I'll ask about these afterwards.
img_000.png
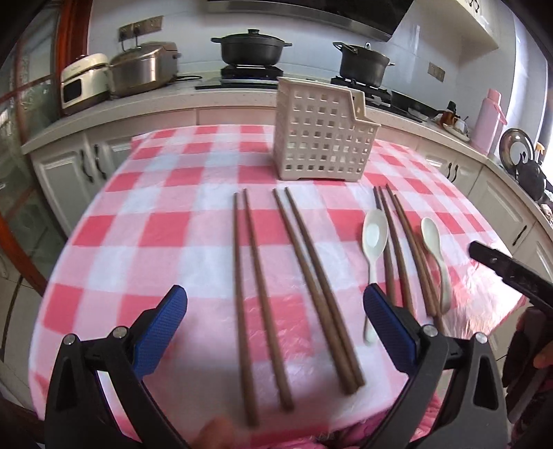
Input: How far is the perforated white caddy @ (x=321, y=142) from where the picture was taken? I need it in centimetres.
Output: 27.9 centimeters
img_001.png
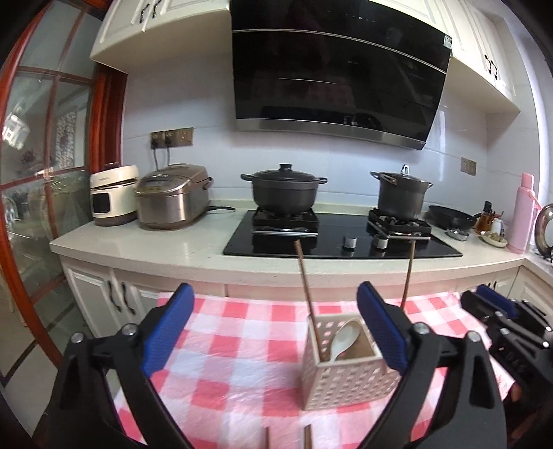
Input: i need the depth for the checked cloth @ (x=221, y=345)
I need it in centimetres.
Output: 36.6 centimeters
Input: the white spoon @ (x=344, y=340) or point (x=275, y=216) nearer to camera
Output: the white spoon @ (x=344, y=340)
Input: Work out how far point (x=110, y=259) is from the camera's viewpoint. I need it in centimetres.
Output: 48.5 centimeters
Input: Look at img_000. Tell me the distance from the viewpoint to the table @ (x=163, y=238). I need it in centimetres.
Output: 21.1 centimeters
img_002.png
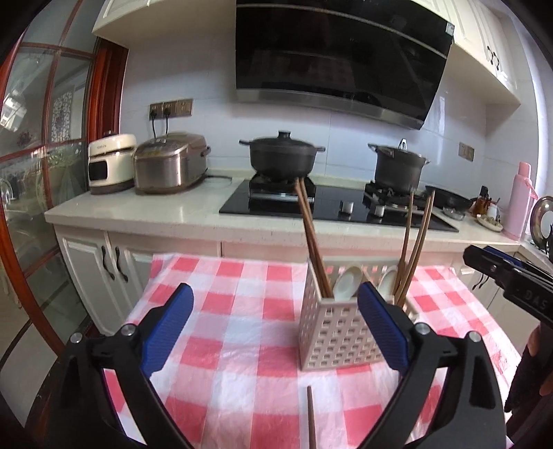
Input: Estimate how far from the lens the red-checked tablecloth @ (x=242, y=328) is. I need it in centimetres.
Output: 32.4 centimeters
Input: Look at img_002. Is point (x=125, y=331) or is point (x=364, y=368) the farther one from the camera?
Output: point (x=364, y=368)
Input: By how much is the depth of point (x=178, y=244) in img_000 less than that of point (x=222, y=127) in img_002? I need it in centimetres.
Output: 72.4 centimeters
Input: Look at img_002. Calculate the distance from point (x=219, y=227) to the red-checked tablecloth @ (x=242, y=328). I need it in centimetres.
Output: 23.5 centimeters
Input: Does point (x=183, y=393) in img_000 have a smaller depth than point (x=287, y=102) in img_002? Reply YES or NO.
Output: YES
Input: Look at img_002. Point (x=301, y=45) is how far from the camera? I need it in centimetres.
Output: 59.2 centimeters
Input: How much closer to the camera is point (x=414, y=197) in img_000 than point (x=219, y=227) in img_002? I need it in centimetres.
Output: 13.6 centimeters
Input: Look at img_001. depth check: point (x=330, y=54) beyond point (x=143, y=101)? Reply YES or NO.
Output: NO
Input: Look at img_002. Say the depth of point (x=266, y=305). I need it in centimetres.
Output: 38.1 centimeters
